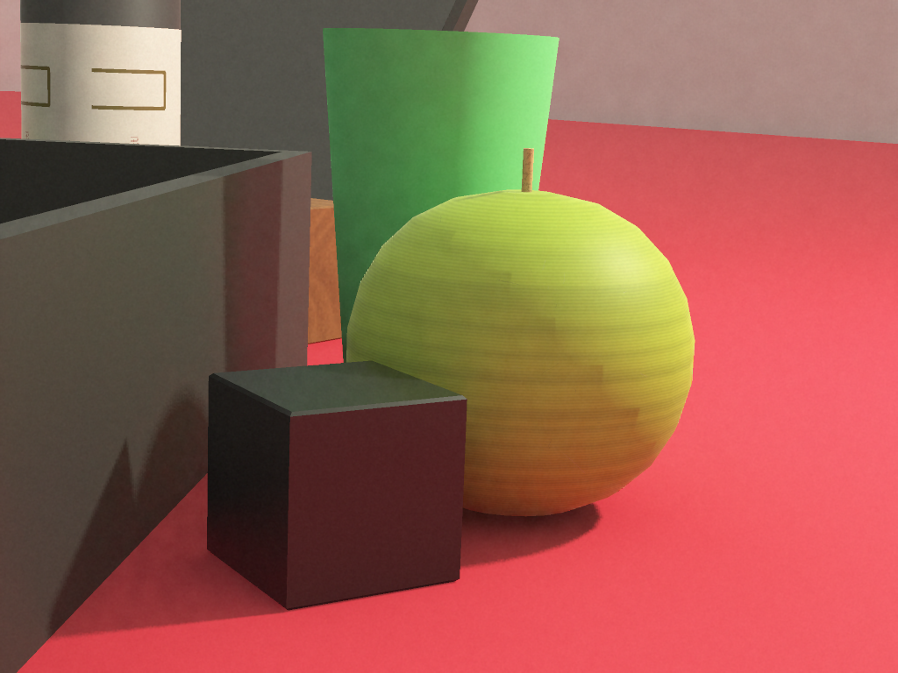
Quick one: depth of the cube near <335, 480>?
A) 16.5 centimetres
B) 28.7 centimetres

B

Tell me the distance from the viewpoint to the spot at <860, 29>.
A) 271.8 centimetres
B) 140.6 centimetres

A

If I'm looking through this camera, how far away is the spot at <445, 487>?
A) 30.1 centimetres
B) 42.9 centimetres

A

Give an estimate of the distance between the cube near <335, 480> and the spot at <860, 29>.
A) 261.9 centimetres
B) 165.8 centimetres

A

Quick one: depth of the spot at <394, 21>?
A) 26.3 centimetres
B) 49.0 centimetres
C) 91.4 centimetres

C

What depth would a depth sensor at the camera report for the spot at <452, 563>?
A) 62.9 centimetres
B) 21.3 centimetres
C) 43.8 centimetres
D) 30.6 centimetres

D

What's the length of the vector from the spot at <445, 487> to the spot at <58, 42>?
A) 7.1 centimetres
B) 14.9 centimetres
C) 31.4 centimetres
D) 3.4 centimetres

C

Range to the spot at <794, 58>?
A) 282.7 centimetres
B) 177.2 centimetres
C) 111.1 centimetres

A

